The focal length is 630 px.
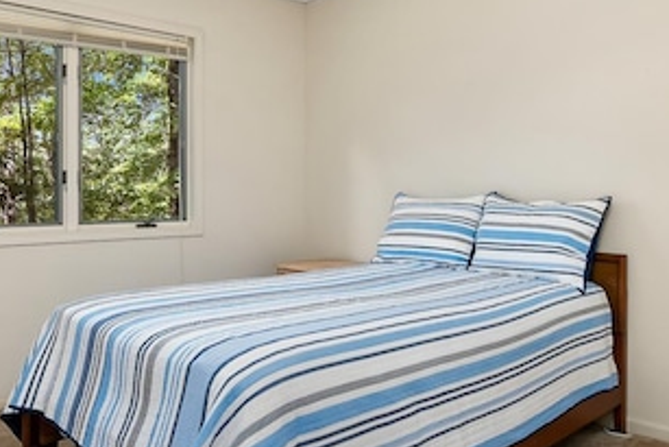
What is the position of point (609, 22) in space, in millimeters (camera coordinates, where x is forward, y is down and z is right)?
(2793, -931, 1280)

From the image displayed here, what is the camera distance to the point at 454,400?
6.32 feet

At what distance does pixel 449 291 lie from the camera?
8.22 feet

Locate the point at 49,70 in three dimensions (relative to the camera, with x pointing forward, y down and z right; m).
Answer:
(3.54, -0.83, -1.51)

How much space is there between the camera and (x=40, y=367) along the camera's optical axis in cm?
232

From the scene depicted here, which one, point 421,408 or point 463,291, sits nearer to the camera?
point 421,408

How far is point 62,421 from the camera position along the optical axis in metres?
2.15

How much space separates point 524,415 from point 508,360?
220 mm

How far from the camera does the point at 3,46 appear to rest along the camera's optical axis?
339 centimetres

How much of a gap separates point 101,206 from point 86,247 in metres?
0.26

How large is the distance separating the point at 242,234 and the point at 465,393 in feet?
8.22

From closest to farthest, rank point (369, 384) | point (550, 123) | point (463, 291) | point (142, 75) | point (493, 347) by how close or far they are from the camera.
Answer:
point (369, 384)
point (493, 347)
point (463, 291)
point (550, 123)
point (142, 75)

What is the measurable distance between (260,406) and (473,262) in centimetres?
174

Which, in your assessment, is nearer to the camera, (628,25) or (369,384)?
(369,384)

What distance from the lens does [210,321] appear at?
200 centimetres

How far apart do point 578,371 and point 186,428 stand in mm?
1592

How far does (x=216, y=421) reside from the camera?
1523 millimetres

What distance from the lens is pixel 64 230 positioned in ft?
11.7

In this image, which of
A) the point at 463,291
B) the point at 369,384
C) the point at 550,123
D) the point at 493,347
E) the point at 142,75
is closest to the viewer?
the point at 369,384

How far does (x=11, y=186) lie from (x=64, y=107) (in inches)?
19.3

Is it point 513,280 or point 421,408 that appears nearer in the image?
point 421,408

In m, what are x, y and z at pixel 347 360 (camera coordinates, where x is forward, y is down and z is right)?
(1.73, 0.37, 0.04)

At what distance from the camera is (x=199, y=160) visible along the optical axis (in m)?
3.98
